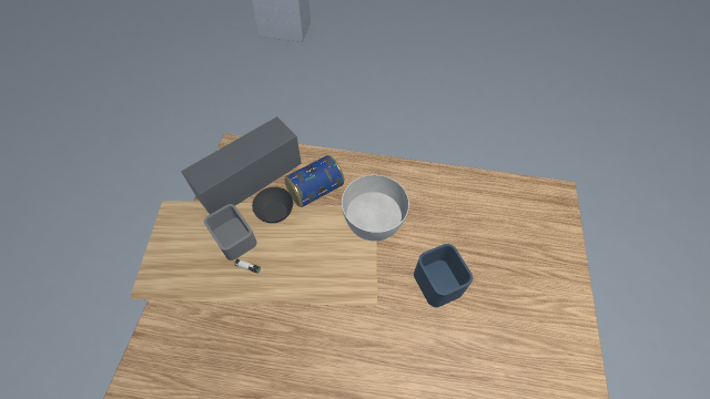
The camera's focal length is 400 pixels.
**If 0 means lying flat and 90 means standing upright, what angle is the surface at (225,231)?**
about 1 deg

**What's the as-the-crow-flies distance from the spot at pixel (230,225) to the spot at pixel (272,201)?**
about 10 cm

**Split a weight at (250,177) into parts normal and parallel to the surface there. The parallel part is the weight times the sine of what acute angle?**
about 90 deg

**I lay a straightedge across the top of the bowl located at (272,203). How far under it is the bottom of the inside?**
about 3 cm

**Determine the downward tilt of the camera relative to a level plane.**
about 58 deg

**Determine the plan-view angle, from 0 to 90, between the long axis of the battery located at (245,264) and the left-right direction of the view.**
about 19 deg

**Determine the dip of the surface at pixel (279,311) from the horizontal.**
about 0 deg

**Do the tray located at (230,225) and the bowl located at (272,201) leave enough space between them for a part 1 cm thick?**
yes

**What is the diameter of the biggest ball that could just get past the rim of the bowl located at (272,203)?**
about 8 cm

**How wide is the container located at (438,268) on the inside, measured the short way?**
about 7 cm

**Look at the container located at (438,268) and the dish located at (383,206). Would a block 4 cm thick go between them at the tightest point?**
yes

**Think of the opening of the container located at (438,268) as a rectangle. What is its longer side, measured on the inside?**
about 8 cm

